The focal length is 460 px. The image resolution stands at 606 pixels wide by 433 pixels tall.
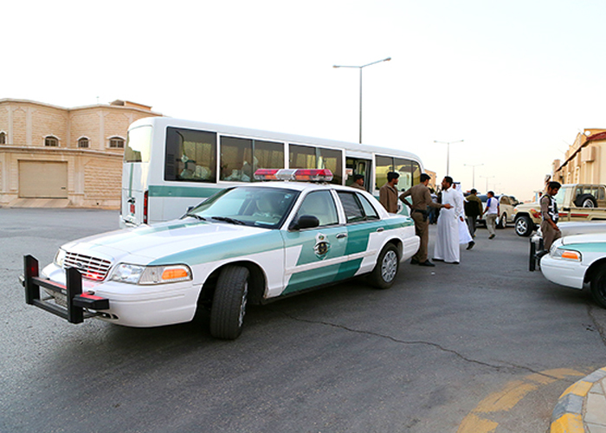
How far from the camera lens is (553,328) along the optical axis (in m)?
5.00

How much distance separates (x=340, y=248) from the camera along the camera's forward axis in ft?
18.6

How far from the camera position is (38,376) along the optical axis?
3.57 m

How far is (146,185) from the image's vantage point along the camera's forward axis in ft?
29.0

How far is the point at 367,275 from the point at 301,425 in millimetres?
3842

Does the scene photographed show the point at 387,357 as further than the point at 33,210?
No

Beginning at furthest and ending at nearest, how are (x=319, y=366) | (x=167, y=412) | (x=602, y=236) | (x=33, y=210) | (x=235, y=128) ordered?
(x=33, y=210) > (x=235, y=128) > (x=602, y=236) > (x=319, y=366) > (x=167, y=412)

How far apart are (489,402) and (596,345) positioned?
1950 mm

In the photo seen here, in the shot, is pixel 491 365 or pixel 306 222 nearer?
pixel 491 365

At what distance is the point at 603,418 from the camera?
112 inches

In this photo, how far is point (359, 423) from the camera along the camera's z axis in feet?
9.66

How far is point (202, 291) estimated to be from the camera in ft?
14.6

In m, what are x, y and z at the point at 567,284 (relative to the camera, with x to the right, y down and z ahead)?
(3.45, 0.89, 5.96)

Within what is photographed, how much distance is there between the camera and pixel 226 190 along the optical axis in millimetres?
6141

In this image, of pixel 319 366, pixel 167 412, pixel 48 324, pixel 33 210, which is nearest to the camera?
pixel 167 412

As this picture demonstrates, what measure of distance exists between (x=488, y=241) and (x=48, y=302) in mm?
13342

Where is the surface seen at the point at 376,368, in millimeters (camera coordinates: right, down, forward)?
(610, 1267, 3818)

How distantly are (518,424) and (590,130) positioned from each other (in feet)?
101

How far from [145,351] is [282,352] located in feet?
4.03

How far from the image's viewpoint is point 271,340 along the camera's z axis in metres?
4.46

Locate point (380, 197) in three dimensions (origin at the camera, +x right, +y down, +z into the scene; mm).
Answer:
(1694, -407, 10008)

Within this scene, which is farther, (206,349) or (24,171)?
(24,171)

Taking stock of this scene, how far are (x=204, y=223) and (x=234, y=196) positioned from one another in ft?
2.69
